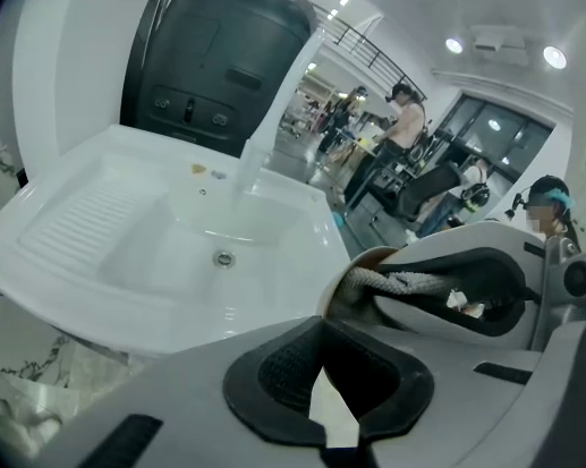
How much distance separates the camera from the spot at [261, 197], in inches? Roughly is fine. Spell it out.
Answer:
eighteen inches
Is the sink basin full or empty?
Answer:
Empty
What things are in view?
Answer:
A white sink with a ribbed washboard, a large dark appliance, several people, ceiling lights, a railing and parts of a grey gripper are in view.
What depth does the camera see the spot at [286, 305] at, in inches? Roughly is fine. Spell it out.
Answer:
sixteen inches
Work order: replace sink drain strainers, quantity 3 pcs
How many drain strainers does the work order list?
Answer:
The work order lists 3 pcs.
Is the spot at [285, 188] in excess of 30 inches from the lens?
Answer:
no
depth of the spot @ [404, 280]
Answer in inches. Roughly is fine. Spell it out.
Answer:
three inches
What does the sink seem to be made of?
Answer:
Glossy white ceramic
